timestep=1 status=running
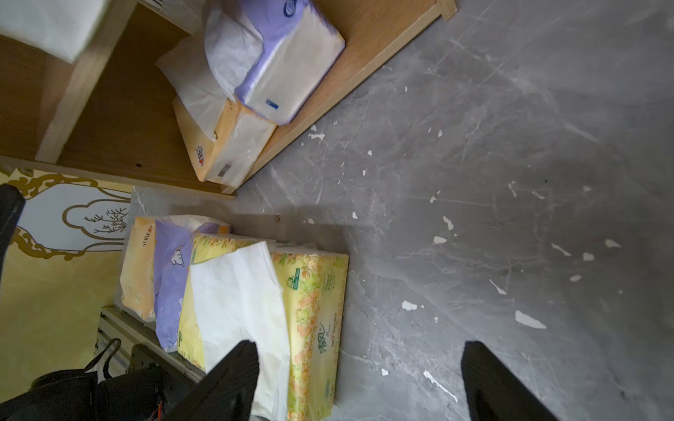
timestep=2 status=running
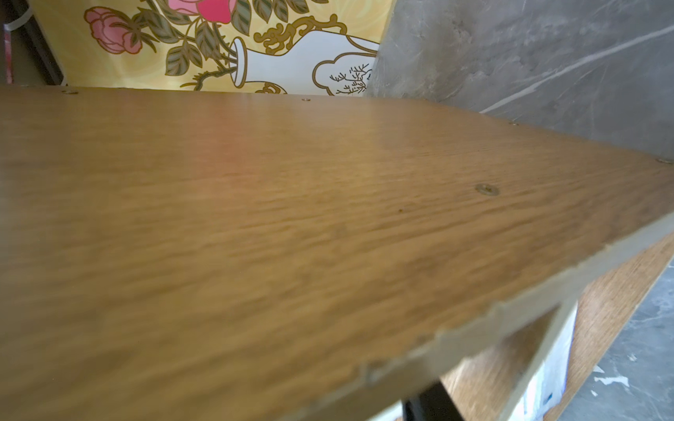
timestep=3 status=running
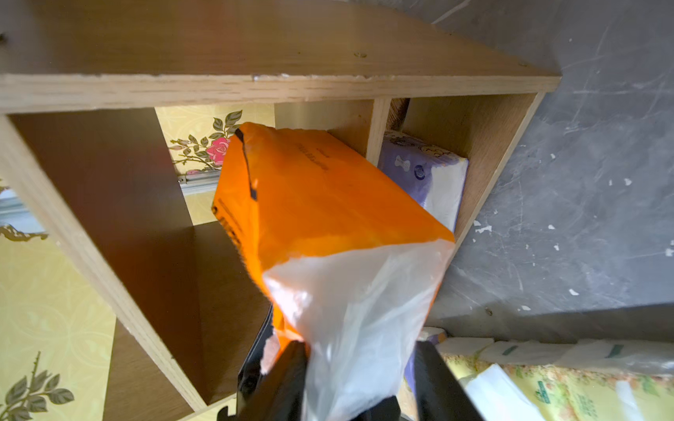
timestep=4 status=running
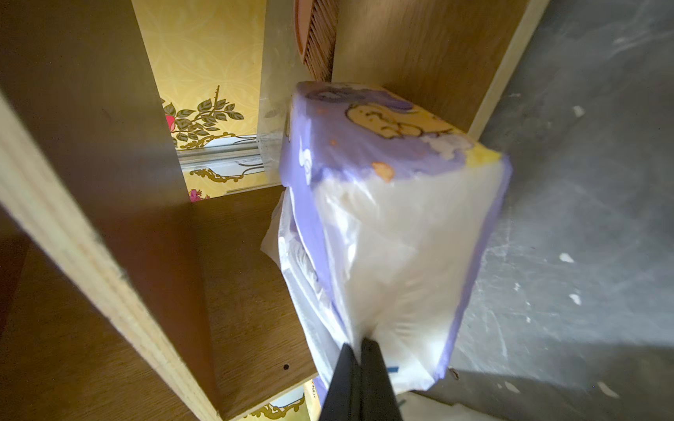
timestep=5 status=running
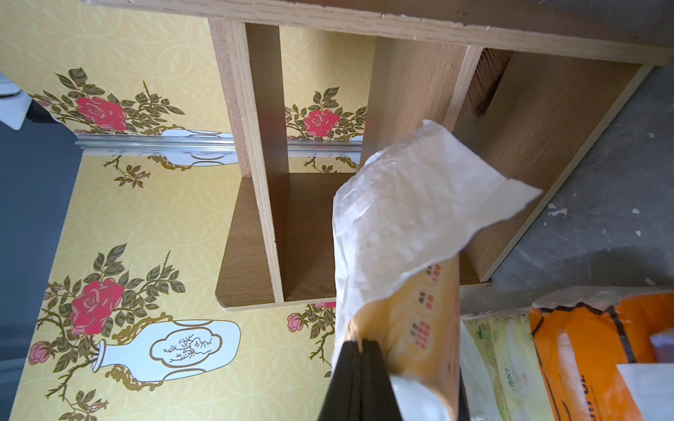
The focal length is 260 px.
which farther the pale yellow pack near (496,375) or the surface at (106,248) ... surface at (106,248)
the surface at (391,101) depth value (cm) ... 32.8
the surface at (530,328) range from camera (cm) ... 27.3
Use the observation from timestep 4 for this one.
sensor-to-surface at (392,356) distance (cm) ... 8.6
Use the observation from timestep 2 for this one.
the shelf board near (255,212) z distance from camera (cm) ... 7.2
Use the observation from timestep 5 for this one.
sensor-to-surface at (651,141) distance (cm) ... 19.8
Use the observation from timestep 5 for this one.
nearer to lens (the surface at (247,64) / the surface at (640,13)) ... surface at (247,64)
